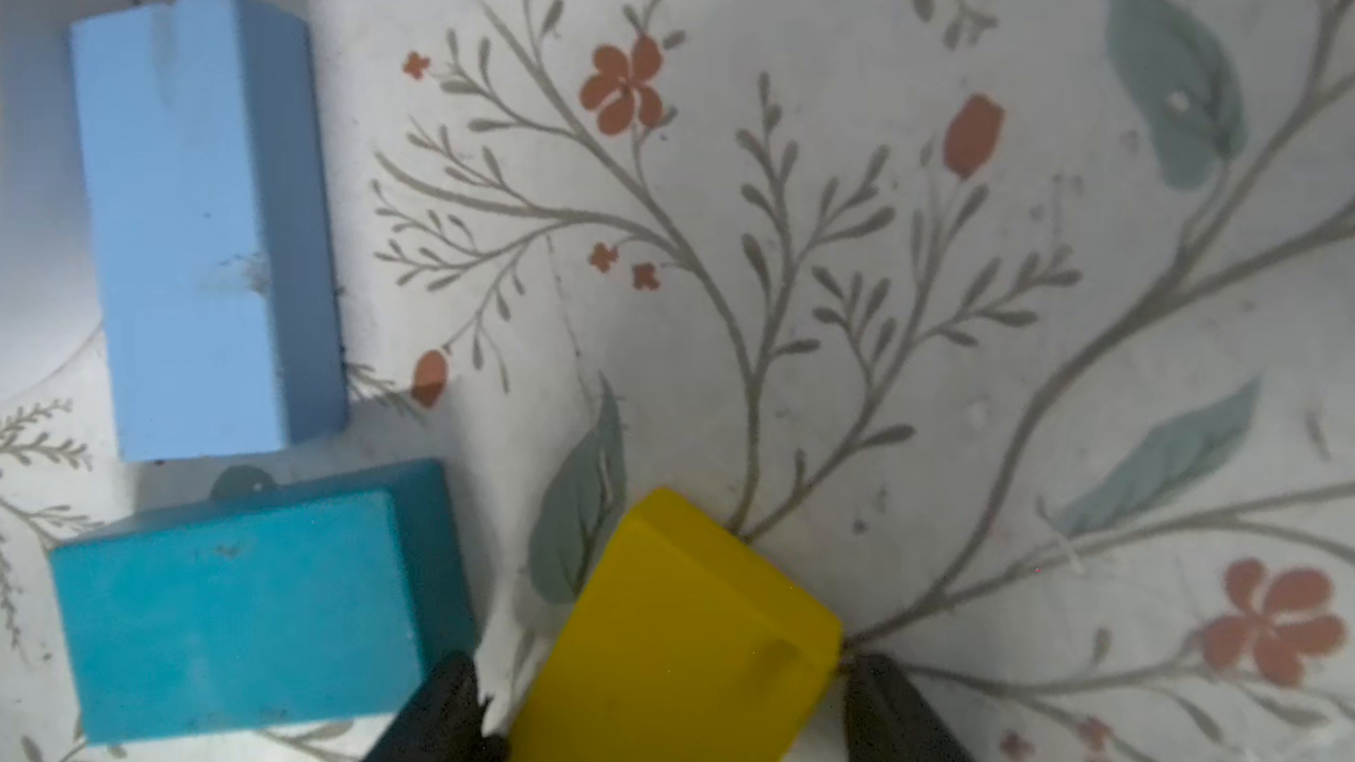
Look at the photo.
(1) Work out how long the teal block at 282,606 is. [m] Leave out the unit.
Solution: 0.061
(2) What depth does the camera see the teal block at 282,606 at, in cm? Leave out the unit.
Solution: 9.8
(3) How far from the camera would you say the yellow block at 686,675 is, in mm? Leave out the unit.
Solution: 83
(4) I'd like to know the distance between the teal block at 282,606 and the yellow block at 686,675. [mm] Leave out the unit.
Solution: 59
